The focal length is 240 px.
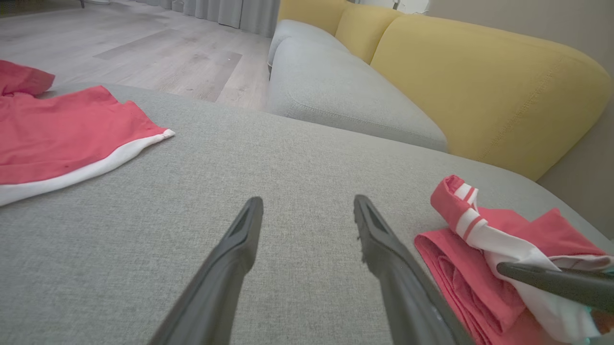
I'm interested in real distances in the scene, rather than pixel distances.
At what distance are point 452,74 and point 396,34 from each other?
63.2cm

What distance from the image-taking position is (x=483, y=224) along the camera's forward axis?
7.47 inches

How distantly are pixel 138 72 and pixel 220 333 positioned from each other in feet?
5.415

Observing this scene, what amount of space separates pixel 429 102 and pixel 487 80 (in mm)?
236

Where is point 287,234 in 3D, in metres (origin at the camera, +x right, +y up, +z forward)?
(-0.017, -0.046, 0.208)

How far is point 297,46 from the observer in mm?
1168

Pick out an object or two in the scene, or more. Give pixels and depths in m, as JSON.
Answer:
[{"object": "garment", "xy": [460, 282], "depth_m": 0.205}]

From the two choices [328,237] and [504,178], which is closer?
[328,237]

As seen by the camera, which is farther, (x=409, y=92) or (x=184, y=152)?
(x=409, y=92)

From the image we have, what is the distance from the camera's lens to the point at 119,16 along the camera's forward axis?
2083 millimetres

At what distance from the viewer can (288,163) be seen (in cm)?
28.9

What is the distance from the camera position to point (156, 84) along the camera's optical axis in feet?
3.955

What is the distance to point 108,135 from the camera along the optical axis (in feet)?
0.757

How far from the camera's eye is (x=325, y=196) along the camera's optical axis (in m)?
0.259

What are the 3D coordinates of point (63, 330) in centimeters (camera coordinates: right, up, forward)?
(-13.6, -8.3, 12.1)

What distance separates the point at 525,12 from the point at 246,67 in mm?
1706

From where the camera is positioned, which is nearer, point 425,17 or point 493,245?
point 493,245

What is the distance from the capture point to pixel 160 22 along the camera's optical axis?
229.0 cm
